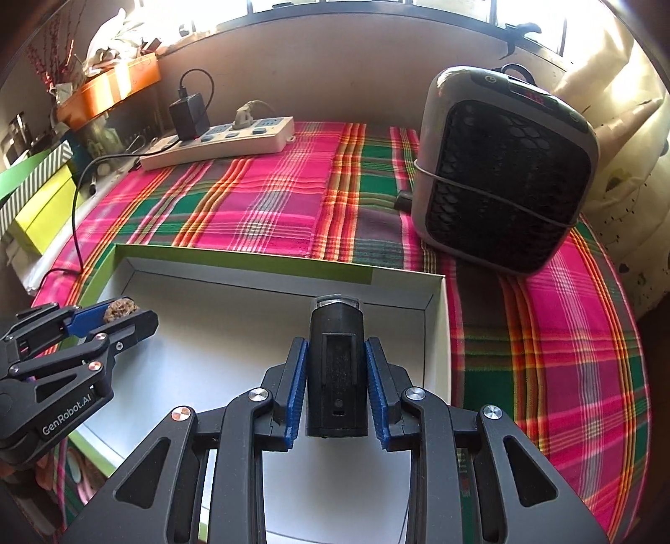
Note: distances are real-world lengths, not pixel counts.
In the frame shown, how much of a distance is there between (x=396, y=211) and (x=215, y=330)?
169 millimetres

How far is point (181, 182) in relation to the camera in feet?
0.876

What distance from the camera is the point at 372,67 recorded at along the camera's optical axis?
30.6 cm

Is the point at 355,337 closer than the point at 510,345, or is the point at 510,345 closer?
the point at 355,337

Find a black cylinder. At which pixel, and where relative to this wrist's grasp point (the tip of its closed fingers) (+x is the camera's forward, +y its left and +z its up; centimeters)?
[338, 371], offset (-2.8, -0.1, -0.1)

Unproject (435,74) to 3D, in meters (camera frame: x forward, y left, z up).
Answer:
(0.286, -0.162, 0.326)

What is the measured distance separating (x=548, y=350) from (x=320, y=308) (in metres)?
0.160

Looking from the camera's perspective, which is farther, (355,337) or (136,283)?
(136,283)

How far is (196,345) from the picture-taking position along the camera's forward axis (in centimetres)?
14.0

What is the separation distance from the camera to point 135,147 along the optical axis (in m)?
0.373

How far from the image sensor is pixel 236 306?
155 millimetres

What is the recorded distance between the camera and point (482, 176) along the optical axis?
0.118 m

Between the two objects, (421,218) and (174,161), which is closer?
(421,218)

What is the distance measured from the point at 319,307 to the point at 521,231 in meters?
0.131

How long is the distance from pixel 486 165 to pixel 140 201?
0.361 meters

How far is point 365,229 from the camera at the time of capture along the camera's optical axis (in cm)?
19.5

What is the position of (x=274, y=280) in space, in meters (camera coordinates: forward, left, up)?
(0.149, 0.034, 0.000)

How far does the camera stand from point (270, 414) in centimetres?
7.3
